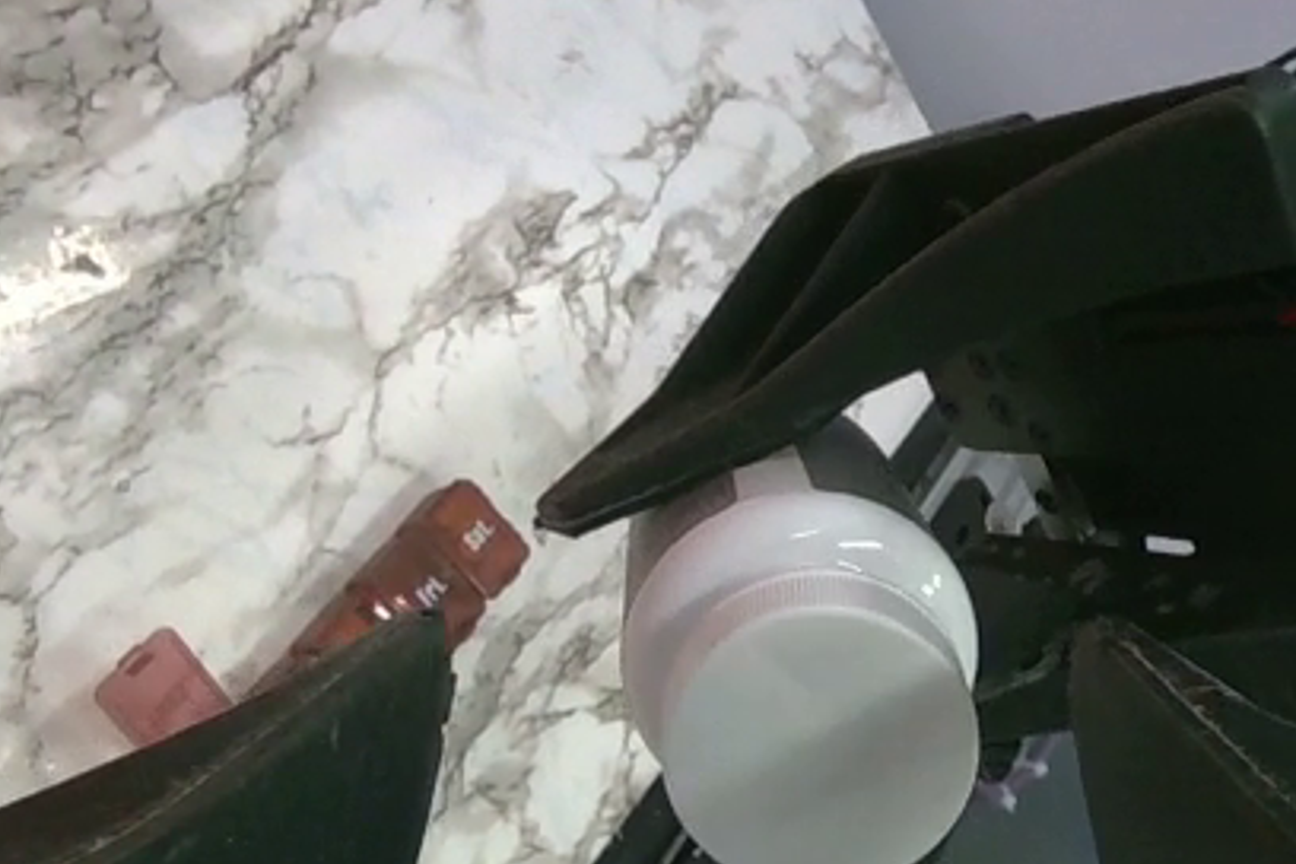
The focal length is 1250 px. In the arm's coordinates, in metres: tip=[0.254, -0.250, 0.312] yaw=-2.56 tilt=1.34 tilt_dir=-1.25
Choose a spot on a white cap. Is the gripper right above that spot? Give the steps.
White cap: at (817, 713)
Spot straight below the gripper: (755, 638)
Offset right in the image ≈ 0.008 m
Offset up in the image ≈ -0.009 m
Image right, in the arm's axes = (cos(yaw), sin(yaw)) = (cos(-2.56), sin(-2.56)) = (-0.836, -0.549)
Image up, in the arm's axes = (-sin(yaw), cos(yaw)) = (0.549, -0.836)
Move = offset right × image right + offset up × image up = 0.008 × (-0.836, -0.549) + (-0.009) × (0.549, -0.836) = (-0.012, 0.003) m
Goal = tip + move = (0.254, -0.250) + (-0.012, 0.003) = (0.242, -0.247) m
Distance to move = √((-0.012)² + 0.003²) = 0.012 m
Lined up (within 0.02 m)? 0.012 < 0.02, so yes
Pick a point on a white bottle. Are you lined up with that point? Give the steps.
White bottle: at (795, 611)
Spot straight below the gripper: (755, 638)
Offset right in the image ≈ 0.002 m
Offset up in the image ≈ 0.003 m
Image right, in the arm's axes = (cos(yaw), sin(yaw)) = (cos(-2.56), sin(-2.56)) = (-0.836, -0.549)
Image up, in the arm's axes = (-sin(yaw), cos(yaw)) = (0.549, -0.836)
Move = offset right × image right + offset up × image up = 0.002 × (-0.836, -0.549) + 0.003 × (0.549, -0.836) = (0.000, -0.004) m
Goal = tip + move = (0.254, -0.250) + (0.000, -0.004) = (0.254, -0.254) m
Distance to move = √(0.000² + (-0.004)²) = 0.004 m
Lined up (within 0.02 m)? 0.004 < 0.02, so yes
